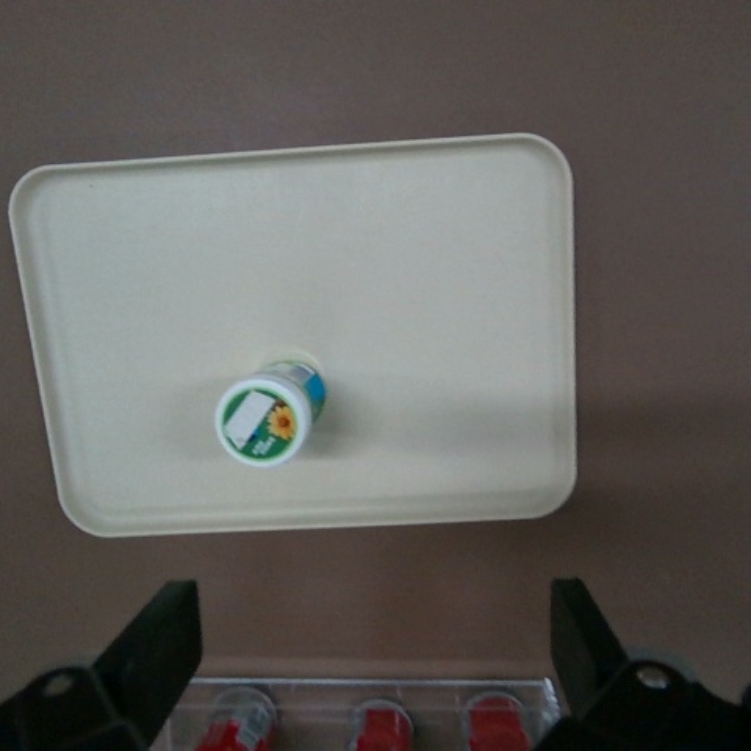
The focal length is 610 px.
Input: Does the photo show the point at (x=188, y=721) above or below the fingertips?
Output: In the photo, the point at (x=188, y=721) is below the fingertips.
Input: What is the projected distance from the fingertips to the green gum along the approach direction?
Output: Looks like 20.1 cm.
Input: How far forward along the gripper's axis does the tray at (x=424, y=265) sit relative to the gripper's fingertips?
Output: Still 27.9 cm.
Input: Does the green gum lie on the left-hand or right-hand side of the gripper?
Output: left
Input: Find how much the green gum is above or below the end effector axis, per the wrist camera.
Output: Should be 0.4 cm up.
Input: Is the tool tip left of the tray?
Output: Yes.
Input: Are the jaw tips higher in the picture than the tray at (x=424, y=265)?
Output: No.
